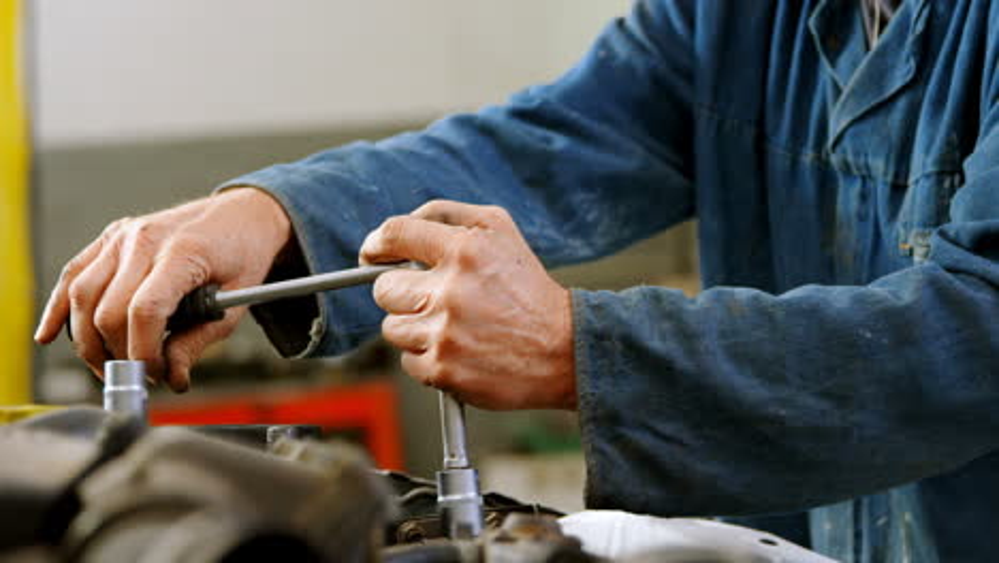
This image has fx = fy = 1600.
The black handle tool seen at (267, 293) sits 37.1 in from the camera.
